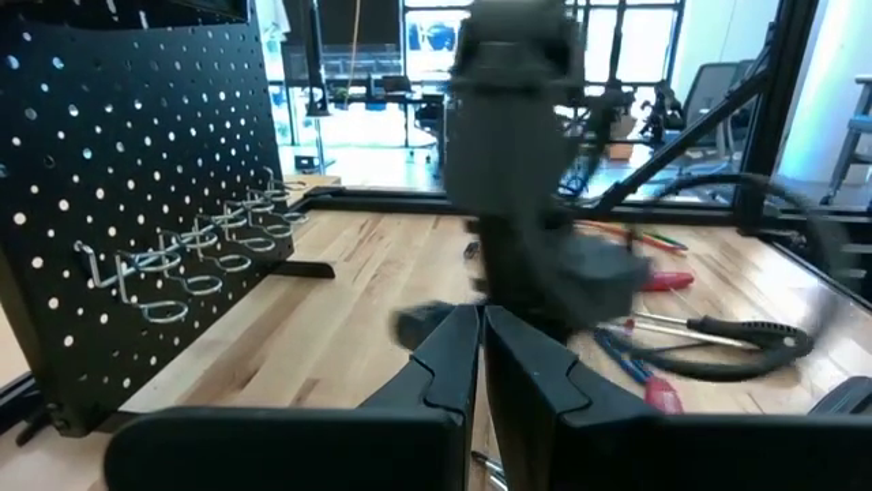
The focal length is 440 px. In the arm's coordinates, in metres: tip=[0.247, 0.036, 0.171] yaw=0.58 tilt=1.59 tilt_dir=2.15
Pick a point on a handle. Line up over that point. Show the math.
Handle: pixel (770, 336)
Where the gripper would land: below the image
Gap right in the image ≈ 0.289 m
Gap up in the image ≈ 0.257 m
Image right, in the arm's axes = (cos(yaw), sin(yaw)) = (cos(0.58), sin(0.58)) = (0.836, 0.548)
Image up, in the arm's axes = (-sin(yaw), cos(yaw)) = (-0.548, 0.836)
Move = gap right × image right + gap up × image up = 0.289 × (0.836, 0.548) + 0.257 × (-0.548, 0.836) = (0.101, 0.373) m
Goal = tip + move = (0.247, 0.036) + (0.101, 0.373) = (0.348, 0.409) m
Distance to move = √(0.101² + 0.373²) = 0.386 m
Lined up already (within 0.02 m)? 0.386 ≥ 0.02, so no
